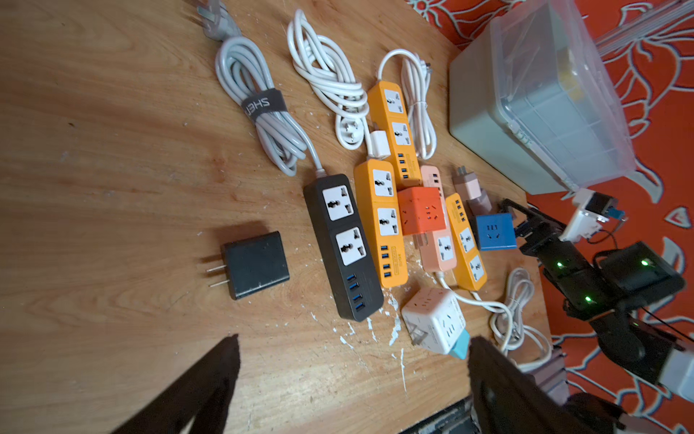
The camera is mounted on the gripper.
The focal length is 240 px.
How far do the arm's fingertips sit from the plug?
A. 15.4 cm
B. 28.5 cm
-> A. 15.4 cm
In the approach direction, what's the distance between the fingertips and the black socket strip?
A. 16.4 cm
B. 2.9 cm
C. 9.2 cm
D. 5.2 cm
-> A. 16.4 cm
